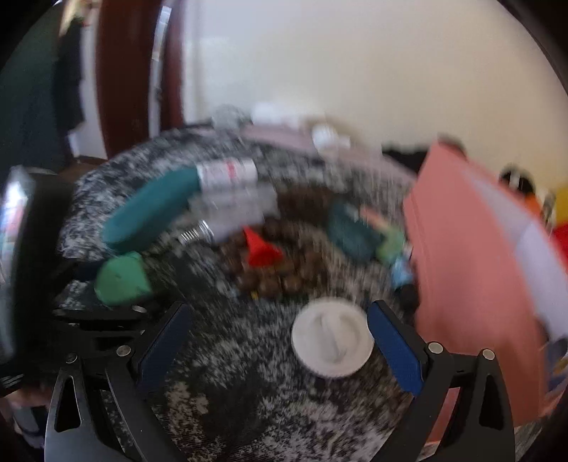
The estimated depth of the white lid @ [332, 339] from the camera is 144 mm.
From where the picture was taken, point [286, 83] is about 518 mm away.
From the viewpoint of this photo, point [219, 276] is 200 mm away.
